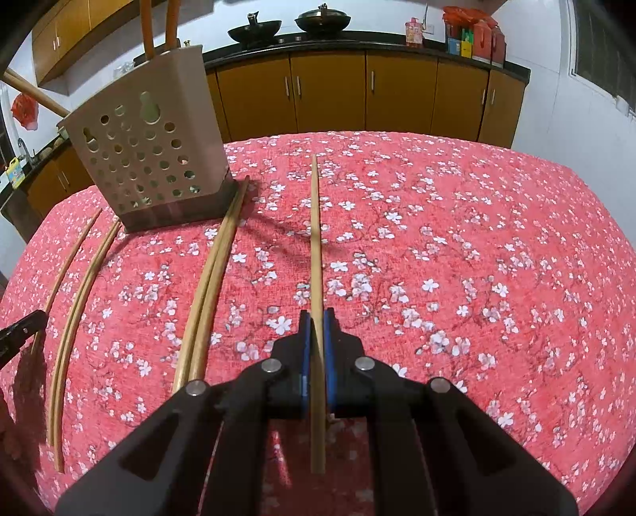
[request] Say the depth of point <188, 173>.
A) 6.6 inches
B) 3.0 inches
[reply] A
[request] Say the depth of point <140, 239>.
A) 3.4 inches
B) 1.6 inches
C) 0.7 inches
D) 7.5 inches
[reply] D
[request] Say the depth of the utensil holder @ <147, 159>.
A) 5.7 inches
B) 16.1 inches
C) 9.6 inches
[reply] A
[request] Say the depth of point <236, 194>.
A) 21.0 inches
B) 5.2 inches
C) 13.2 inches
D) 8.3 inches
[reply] D
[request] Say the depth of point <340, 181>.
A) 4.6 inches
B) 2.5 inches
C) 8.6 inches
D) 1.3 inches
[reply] C
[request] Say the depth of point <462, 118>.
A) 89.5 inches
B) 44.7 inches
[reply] B
